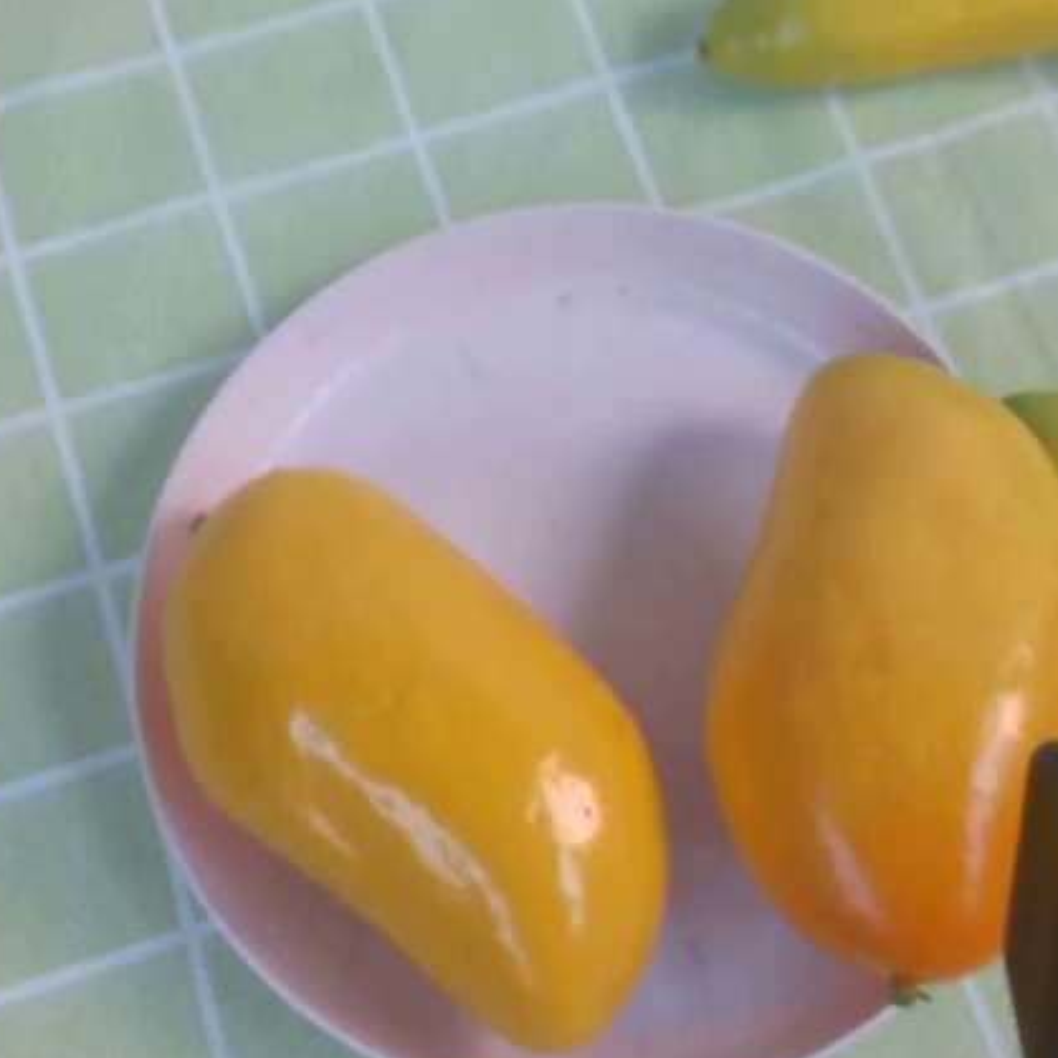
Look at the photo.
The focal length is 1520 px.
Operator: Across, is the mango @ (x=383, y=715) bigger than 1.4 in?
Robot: yep
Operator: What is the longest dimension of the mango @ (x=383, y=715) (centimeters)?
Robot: roughly 10.9 cm
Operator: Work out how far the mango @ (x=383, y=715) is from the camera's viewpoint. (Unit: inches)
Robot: roughly 10.5 in
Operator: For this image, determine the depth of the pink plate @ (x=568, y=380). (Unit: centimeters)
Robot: roughly 34.1 cm
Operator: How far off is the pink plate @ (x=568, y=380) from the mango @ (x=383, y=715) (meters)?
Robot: roughly 0.105 m
